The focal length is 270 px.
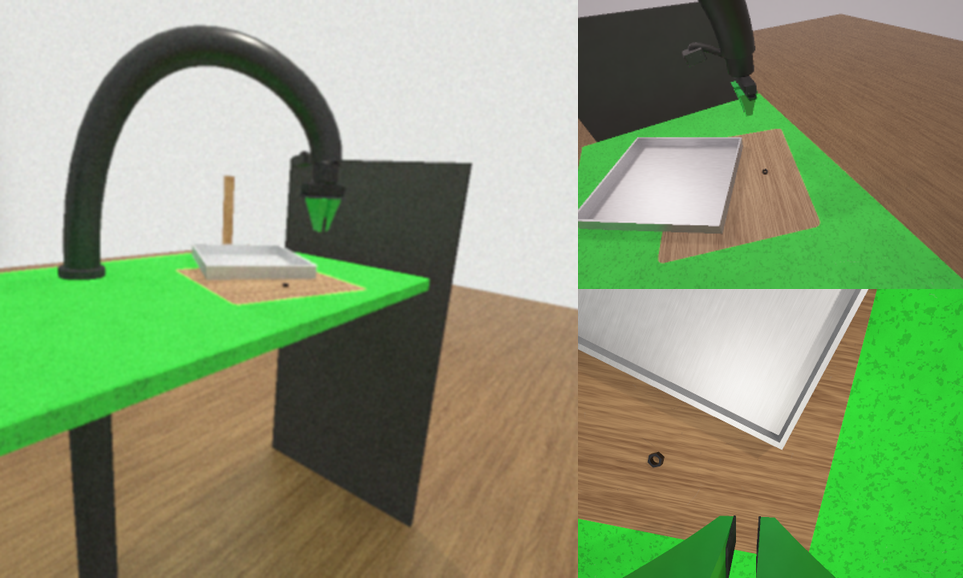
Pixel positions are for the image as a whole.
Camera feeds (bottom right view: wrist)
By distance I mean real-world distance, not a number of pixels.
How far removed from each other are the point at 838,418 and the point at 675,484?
0.169 m

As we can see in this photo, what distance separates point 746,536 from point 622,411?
17.3cm

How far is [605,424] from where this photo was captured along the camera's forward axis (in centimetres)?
25.3

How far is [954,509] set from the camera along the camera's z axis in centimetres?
27.2

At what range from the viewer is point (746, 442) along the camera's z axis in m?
0.257

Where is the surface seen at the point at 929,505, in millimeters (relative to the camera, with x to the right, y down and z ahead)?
(152, 70, 271)

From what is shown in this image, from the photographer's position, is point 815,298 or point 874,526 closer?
point 815,298

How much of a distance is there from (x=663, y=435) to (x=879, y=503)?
8.57 inches

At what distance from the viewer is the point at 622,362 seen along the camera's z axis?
22.1cm

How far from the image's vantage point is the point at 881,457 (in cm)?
26.1

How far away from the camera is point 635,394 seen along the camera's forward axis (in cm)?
24.7

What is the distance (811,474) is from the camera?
264mm

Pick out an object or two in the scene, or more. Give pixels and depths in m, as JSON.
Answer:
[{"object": "nut", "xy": [652, 461], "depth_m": 0.258}]

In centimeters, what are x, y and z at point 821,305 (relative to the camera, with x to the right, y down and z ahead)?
(4.2, -10.6, 23.0)

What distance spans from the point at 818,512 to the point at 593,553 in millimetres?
241

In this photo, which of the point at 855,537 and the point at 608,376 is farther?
the point at 855,537

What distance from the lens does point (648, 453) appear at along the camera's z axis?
0.850ft
